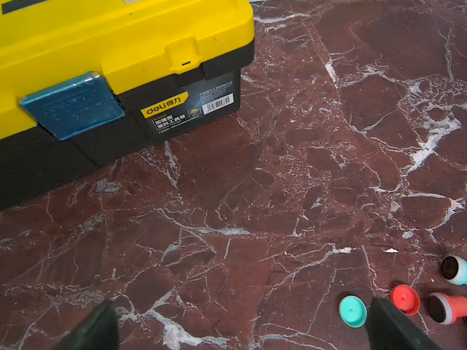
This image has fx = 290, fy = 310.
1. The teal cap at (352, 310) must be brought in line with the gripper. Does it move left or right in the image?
left
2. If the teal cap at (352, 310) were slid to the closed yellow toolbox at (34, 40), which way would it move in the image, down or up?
up
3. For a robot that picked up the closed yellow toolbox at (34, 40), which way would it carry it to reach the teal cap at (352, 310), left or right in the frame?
right
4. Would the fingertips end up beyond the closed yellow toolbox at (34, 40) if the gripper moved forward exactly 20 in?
Yes
